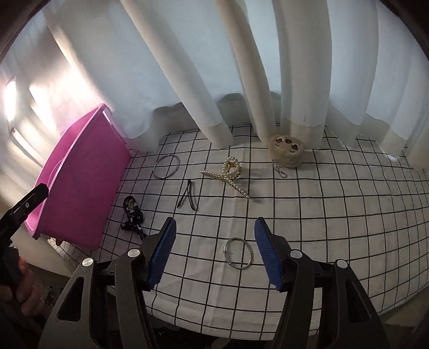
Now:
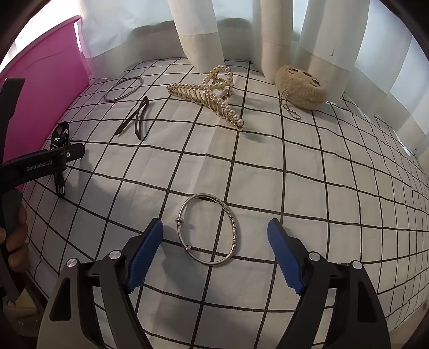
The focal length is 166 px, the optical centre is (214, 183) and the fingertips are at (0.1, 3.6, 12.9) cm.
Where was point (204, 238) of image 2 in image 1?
[237, 258]
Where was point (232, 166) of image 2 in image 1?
[246, 221]
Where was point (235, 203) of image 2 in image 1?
[250, 239]
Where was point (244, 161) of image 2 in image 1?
[252, 217]
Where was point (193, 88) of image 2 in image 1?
[217, 176]
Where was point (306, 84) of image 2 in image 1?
[286, 154]
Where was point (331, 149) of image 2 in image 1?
[307, 194]
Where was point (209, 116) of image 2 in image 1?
[230, 189]
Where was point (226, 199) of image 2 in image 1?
[245, 238]
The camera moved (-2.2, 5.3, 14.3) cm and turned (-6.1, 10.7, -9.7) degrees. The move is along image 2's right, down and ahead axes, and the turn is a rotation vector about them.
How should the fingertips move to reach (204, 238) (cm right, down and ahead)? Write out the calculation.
Same point in image 1: (237, 258)
Lens distortion: small
With the camera's turn undone = (237, 258) rotated by (6.1, -10.7, 9.7) degrees = (195, 238)
Shift in x = 195 - 204 = -9 px, too small to triangulate
Depth by eye ~ 11.7 cm
Right of the camera ~ -0.8 cm
Down from the camera ~ 4.1 cm
From the fingertips = (right, down, depth) - fingertips = (-0.8, 4.1, 11.7) - (0.1, 3.6, 12.9) = (-0.9, 0.5, -1.2) cm
If I closed now, would that point be between the fingertips? yes
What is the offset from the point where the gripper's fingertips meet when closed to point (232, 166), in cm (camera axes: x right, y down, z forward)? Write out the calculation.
Same point in image 1: (246, 221)
Lens distortion: small
With the camera's turn undone = (246, 221) rotated by (6.1, -10.7, 9.7) degrees = (209, 204)
Shift in y = 204 - 166 = 38 px
Pixels from centre = 204 - 183 = 21 px
Depth = (focal length * move down - pixels from centre * move ahead) / shift = (166 * 5.3 - 21 * 14.3) / 38 = (879.8 - 300.3) / 38 = 579.5 / 38 = 15.2 cm
Right of the camera = (x - centre x) * depth / focal length = (232 - 214) * 15.2 / 166 = 1.6 cm
Down from the camera = (y - centre y) * depth / focal length = (166 - 183) * 15.2 / 166 = -1.6 cm
From the fingertips = (right, down, depth) - fingertips = (1.6, -1.6, 15.2) - (0.1, 3.6, 12.9) = (1.5, -5.2, 2.3) cm
If I closed now, would that point be between the fingertips? no
